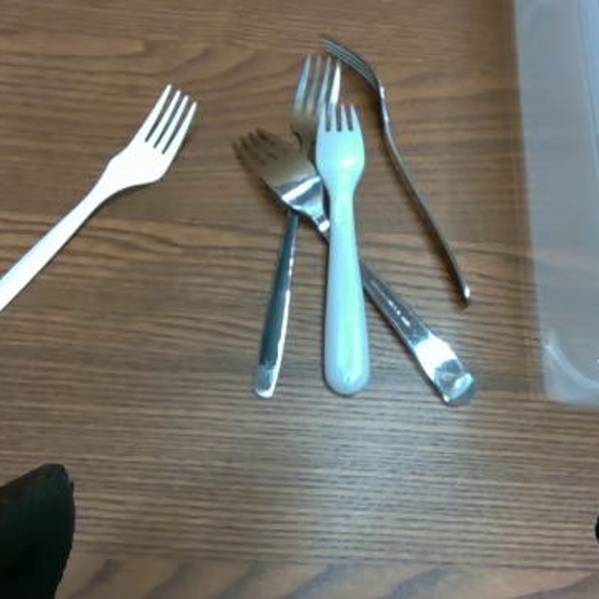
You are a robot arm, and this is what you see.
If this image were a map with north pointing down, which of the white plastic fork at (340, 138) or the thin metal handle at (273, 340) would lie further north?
the thin metal handle
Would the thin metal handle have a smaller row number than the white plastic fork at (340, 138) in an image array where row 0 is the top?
no
